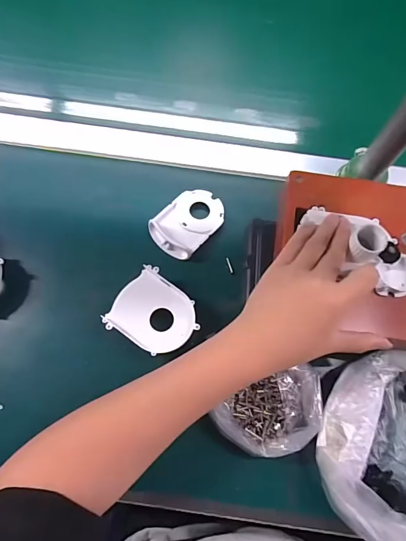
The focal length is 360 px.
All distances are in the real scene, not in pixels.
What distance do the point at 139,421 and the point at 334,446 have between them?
0.548 feet

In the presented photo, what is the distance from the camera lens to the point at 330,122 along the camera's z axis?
1.461 feet

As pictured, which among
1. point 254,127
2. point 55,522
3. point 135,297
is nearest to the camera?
point 55,522

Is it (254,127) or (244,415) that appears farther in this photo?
(254,127)

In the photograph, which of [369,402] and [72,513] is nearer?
[72,513]

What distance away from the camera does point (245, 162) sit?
17.82 inches

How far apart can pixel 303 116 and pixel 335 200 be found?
173mm

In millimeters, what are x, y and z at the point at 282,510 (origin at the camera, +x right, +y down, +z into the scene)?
(71, 216, 321)

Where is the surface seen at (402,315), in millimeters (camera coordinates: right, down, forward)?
(199, 45, 356)

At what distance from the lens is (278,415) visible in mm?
323

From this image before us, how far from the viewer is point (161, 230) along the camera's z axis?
385mm

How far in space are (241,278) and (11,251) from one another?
0.823ft

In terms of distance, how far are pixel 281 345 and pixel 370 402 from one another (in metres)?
0.114

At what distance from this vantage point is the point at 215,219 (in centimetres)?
39.9

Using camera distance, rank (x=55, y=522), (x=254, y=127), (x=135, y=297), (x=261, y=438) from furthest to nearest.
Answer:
(x=254, y=127)
(x=135, y=297)
(x=261, y=438)
(x=55, y=522)

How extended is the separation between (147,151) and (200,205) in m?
0.129

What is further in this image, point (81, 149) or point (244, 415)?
point (81, 149)

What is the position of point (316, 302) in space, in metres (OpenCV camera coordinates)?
(0.087, 0.024, 0.274)

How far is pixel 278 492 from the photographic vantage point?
323mm

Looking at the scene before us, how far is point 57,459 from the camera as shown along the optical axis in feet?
0.888

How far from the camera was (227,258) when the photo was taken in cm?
39.2

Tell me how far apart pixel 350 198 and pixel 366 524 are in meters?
0.282

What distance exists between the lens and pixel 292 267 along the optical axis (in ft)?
0.952
